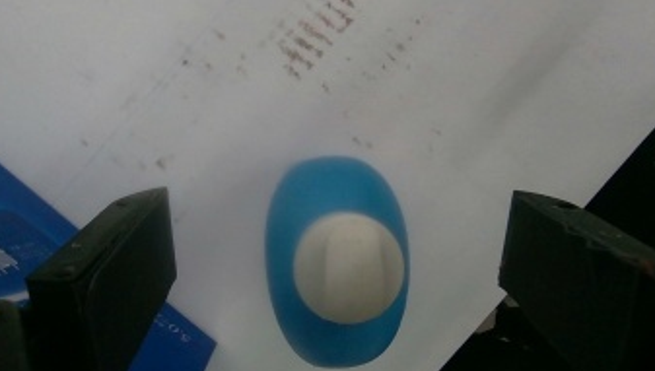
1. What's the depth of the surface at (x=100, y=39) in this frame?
Somewhere near 29 centimeters.
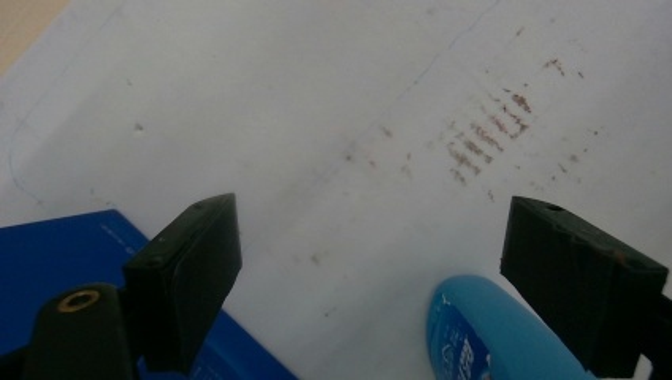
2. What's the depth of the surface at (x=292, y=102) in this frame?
Somewhere near 24 centimeters.
